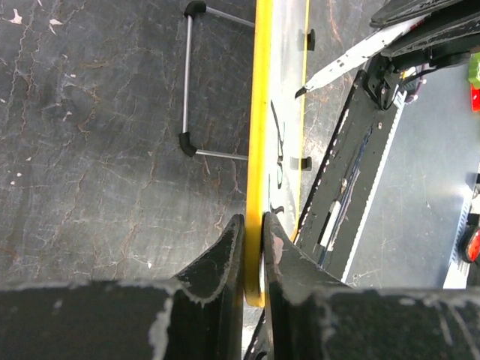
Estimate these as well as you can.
The marker near <375, 43> lies ahead of the gripper tips, along the gripper axis, by 3 in.
